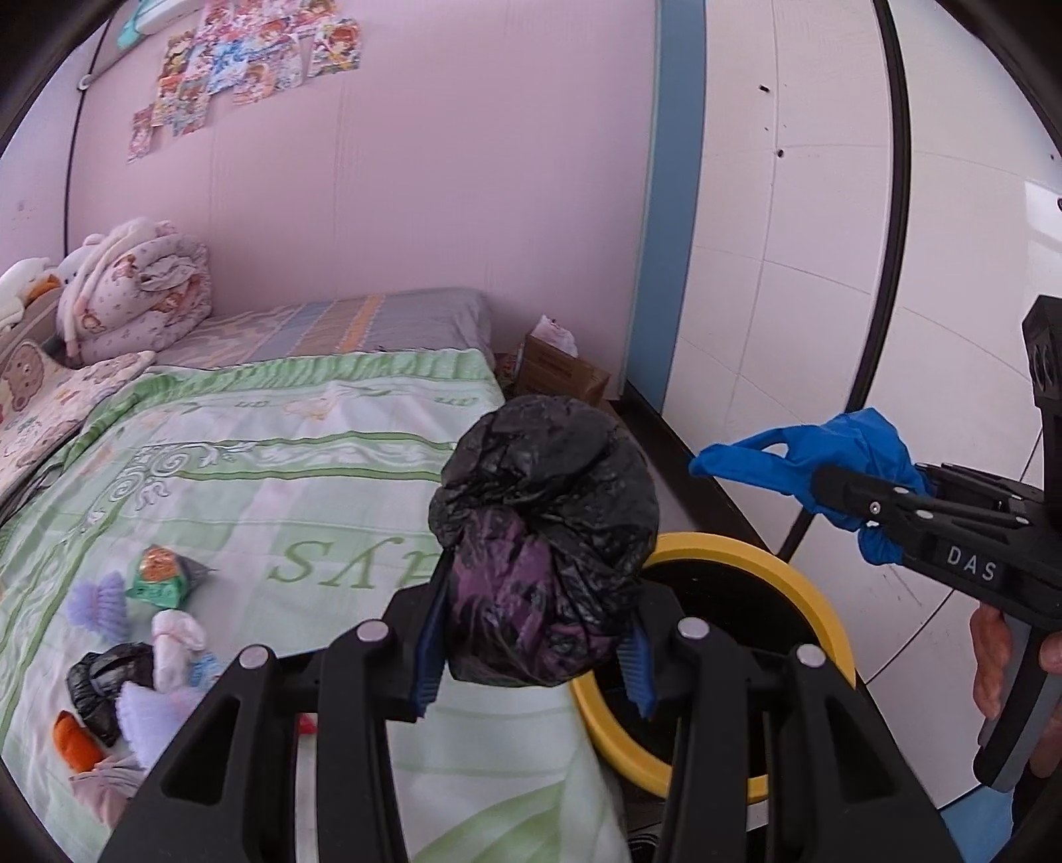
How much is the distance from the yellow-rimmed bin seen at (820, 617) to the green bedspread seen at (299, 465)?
roughly 23.3 inches
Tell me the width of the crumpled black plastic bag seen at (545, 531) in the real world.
roughly 1.9 inches
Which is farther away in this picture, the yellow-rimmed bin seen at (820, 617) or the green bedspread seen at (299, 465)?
the green bedspread
